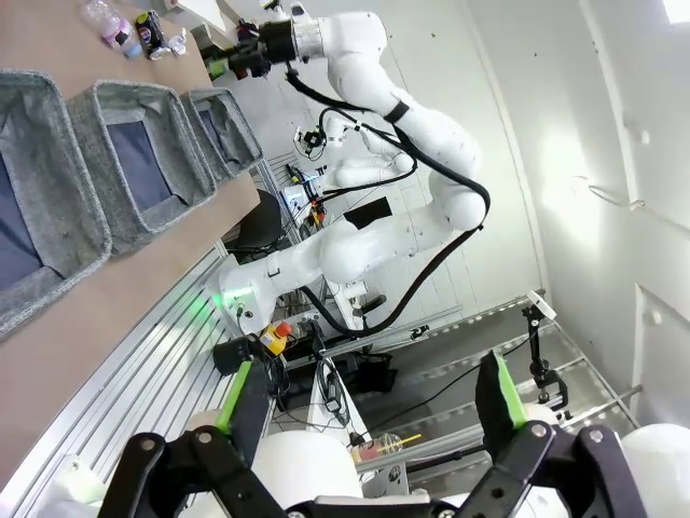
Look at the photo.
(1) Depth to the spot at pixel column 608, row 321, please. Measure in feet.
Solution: 8.7 feet
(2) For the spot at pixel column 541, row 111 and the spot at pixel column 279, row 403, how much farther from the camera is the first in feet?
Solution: 5.0 feet
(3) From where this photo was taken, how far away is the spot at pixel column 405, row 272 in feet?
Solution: 13.0 feet
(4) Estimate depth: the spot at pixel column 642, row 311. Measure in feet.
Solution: 7.0 feet
